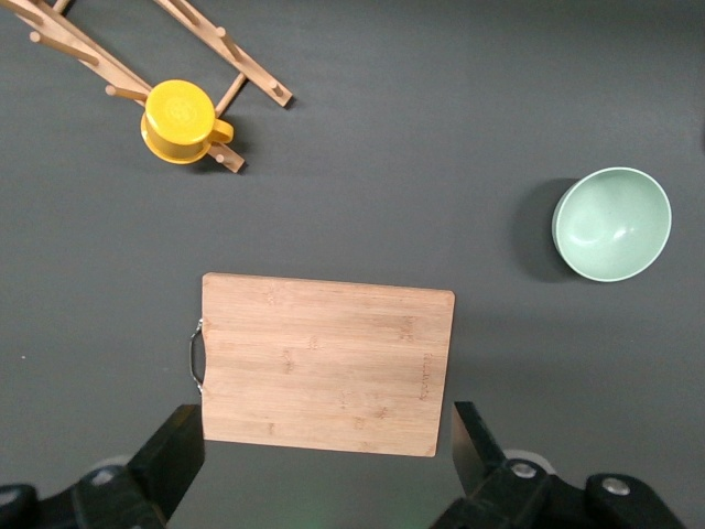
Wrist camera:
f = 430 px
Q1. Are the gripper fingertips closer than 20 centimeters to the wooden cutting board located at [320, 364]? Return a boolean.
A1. False

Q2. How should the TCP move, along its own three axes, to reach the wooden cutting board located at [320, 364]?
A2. Left 3.9 centimeters, down 10.2 centimeters, forward 40.4 centimeters

